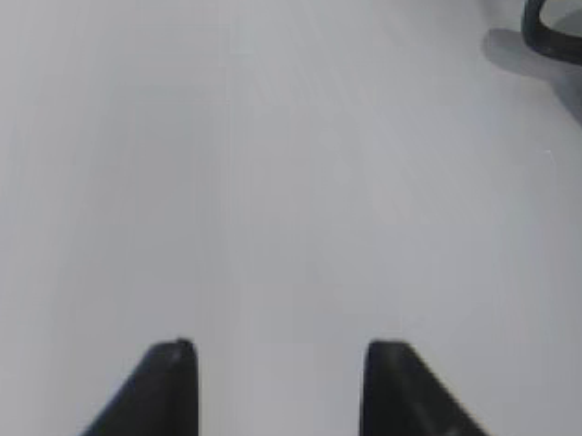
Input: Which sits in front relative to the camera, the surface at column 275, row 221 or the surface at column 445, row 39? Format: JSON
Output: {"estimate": "surface at column 275, row 221"}
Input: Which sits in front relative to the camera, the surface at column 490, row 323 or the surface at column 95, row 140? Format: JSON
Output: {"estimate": "surface at column 490, row 323"}
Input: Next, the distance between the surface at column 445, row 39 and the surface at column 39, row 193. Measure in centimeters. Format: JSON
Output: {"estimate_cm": 19.5}
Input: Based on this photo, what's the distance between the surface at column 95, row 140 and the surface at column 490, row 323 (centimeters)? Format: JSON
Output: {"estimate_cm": 18.0}
